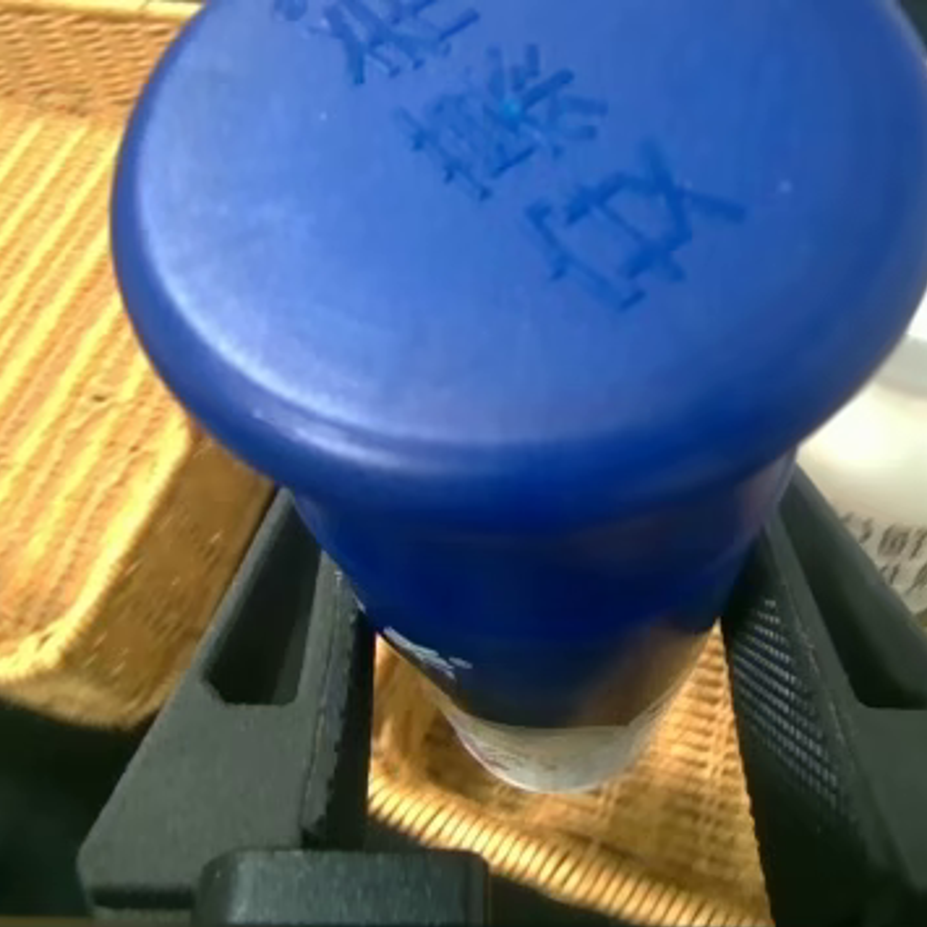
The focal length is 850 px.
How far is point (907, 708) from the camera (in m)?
0.08
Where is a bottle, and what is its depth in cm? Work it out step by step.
Position in the image: (526, 233)
Endpoints: (176, 395), (849, 395)
Span in the image = 849 - 176 = 673 px
Actual span ≈ 3.8 cm
Distance from the camera = focal length · actual span / span in the image = 850 · 3.8 / 673 = 4.8 cm
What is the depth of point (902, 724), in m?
0.07
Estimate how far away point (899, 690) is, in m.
0.08
